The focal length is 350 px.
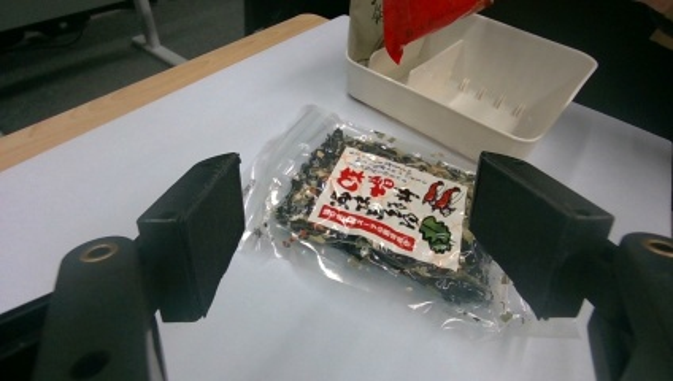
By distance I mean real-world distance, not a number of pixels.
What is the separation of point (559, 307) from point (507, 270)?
0.015 metres

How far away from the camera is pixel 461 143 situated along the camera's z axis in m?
0.353

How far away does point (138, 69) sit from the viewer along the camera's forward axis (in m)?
1.579

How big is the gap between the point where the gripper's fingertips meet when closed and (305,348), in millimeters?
158

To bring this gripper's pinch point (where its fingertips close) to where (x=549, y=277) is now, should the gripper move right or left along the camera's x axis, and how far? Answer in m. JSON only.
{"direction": "right", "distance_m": 0.044}

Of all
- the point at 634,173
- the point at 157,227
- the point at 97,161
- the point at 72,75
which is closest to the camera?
the point at 157,227

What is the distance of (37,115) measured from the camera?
1297mm

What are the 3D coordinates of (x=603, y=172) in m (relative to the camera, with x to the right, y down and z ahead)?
(0.296, -0.021, 0.379)

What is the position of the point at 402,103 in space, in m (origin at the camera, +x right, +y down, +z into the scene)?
(0.070, -0.093, 0.369)

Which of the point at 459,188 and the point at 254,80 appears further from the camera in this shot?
the point at 254,80

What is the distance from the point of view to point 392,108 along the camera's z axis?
383 millimetres

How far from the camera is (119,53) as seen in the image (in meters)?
1.654

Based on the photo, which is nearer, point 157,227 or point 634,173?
point 157,227

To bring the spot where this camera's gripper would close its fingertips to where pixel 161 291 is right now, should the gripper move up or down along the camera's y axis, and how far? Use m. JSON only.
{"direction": "down", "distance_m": 0.027}

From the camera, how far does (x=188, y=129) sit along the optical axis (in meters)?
0.351

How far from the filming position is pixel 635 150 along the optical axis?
0.416 meters

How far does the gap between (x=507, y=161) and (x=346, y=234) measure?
0.579ft

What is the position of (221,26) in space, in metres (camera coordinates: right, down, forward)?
(-0.668, -0.956, 1.987)

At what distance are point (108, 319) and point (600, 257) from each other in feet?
0.311

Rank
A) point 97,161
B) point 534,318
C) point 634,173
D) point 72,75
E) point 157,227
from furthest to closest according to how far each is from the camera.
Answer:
point 72,75 > point 634,173 > point 97,161 > point 534,318 > point 157,227

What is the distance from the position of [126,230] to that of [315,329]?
16.4 centimetres

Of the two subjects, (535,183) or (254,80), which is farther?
(254,80)

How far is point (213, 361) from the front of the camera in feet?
0.691

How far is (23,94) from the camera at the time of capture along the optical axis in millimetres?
1366

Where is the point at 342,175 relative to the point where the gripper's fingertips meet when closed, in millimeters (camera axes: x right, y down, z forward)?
(0, -9, 199)

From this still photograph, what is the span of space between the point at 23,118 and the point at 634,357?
5.740ft

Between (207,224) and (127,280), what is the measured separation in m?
0.022
